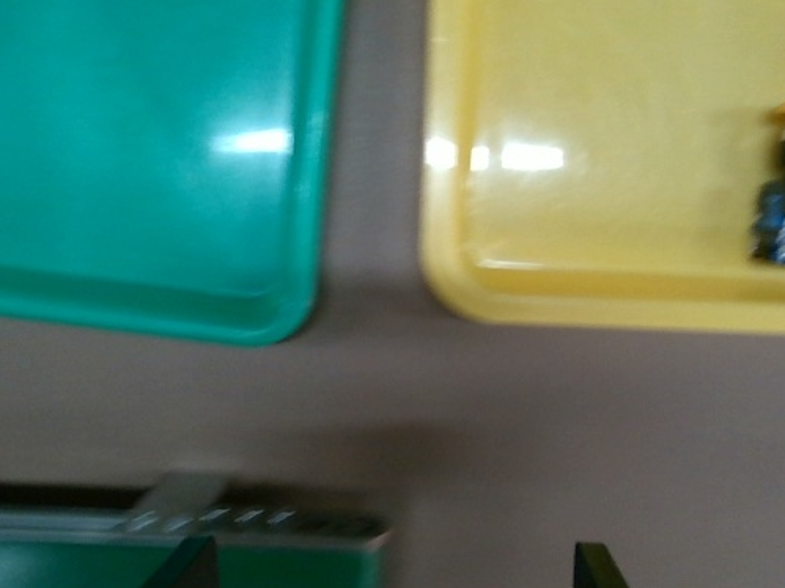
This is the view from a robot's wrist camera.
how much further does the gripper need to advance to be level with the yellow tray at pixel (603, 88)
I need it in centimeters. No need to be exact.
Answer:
Roughly 15 cm ahead of the tips.
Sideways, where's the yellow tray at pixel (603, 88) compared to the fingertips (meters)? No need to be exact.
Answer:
Something like 0.09 m right.
